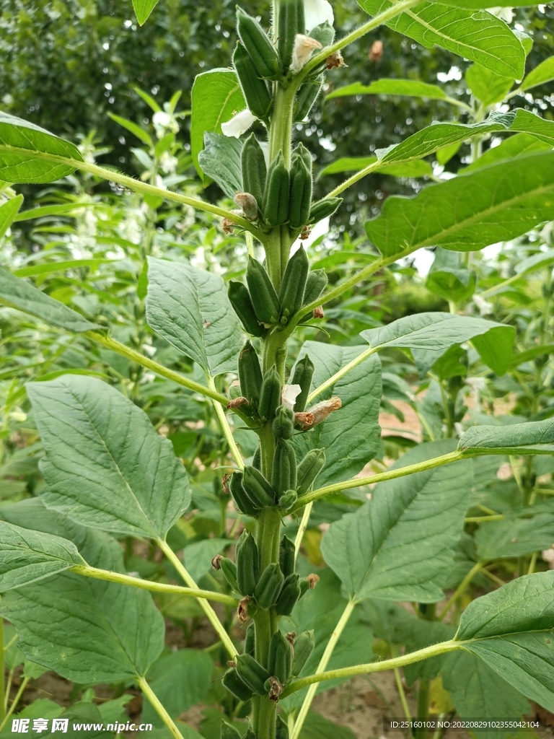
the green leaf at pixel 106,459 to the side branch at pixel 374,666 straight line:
13.0 cm
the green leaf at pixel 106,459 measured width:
5.3 cm
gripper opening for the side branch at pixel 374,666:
0.3 cm
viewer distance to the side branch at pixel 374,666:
22.9 cm
